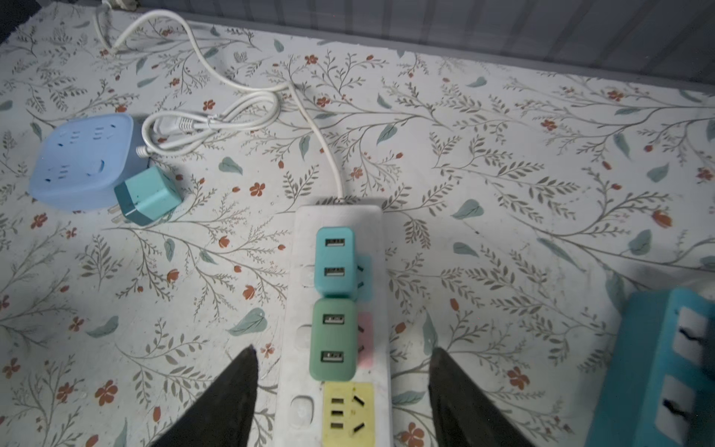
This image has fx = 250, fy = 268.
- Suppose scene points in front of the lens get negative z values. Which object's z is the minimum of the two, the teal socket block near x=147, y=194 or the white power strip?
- The teal socket block
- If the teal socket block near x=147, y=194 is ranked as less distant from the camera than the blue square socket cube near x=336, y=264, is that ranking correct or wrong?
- Wrong
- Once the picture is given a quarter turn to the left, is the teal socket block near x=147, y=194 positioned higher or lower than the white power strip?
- Lower
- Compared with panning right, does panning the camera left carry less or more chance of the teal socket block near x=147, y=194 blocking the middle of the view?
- More
